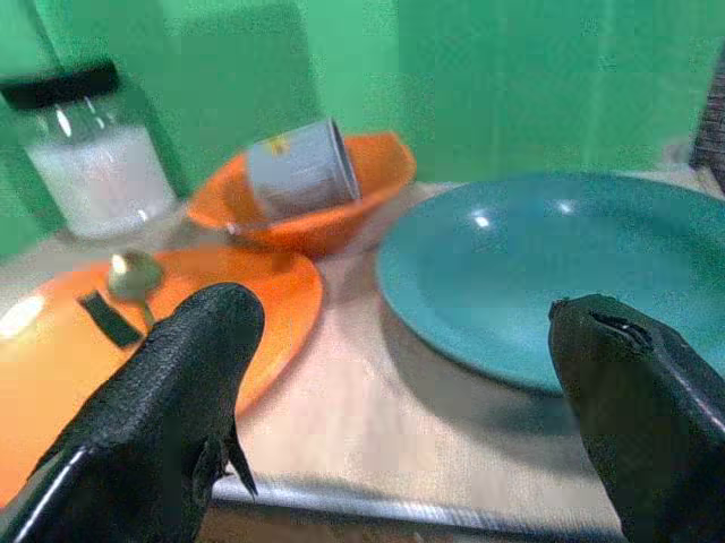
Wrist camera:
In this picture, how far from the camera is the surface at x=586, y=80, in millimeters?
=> The depth is 381 millimeters.
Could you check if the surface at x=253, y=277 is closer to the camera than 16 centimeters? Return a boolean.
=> false
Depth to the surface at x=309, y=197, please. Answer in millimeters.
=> About 346 millimeters from the camera.
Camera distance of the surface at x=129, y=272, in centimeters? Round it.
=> 34 centimeters.
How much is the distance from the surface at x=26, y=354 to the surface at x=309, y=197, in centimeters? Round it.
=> About 21 centimeters apart.
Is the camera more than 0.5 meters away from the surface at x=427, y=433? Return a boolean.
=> false
